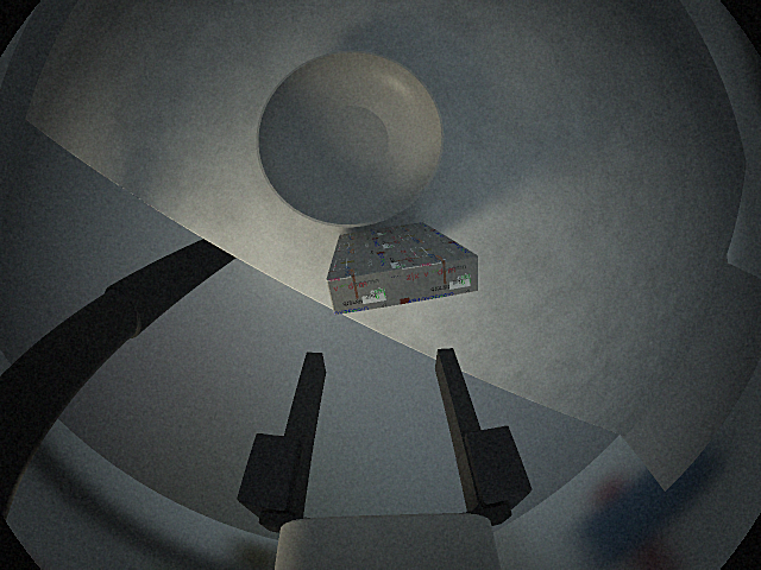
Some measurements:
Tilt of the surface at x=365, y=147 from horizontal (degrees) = 0
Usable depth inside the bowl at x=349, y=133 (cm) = 4.3
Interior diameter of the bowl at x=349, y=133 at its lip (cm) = 17.1
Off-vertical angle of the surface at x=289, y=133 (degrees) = 62
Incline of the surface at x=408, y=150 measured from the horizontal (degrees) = 27
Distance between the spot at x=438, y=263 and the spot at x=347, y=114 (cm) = 20.0
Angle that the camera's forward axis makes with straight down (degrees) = 21
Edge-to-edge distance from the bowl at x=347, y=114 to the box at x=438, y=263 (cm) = 1.2
